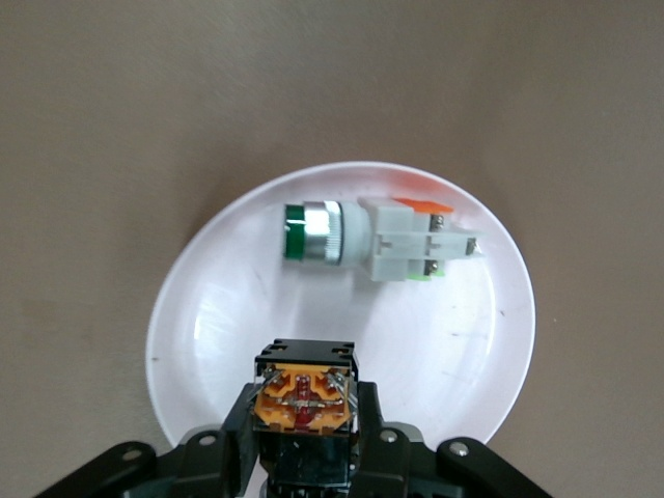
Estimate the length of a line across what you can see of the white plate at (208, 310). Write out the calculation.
True size ≈ 17.9 cm
Opposite edges: (156, 303), (535, 306)
Size in pixels = √((535 - 156)² + (306 - 303)²) = 379 px
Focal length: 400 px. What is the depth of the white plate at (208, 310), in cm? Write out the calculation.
Distance from the camera = focal length × true size / size in pixels = 400 × 17.9 / 379 = 18.9 cm
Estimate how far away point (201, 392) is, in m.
0.19
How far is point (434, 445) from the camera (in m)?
0.23
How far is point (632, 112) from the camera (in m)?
0.20
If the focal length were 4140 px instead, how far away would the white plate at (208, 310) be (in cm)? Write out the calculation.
Distance from the camera = focal length × true size / size in pixels = 4140 × 17.9 / 379 = 195.5 cm
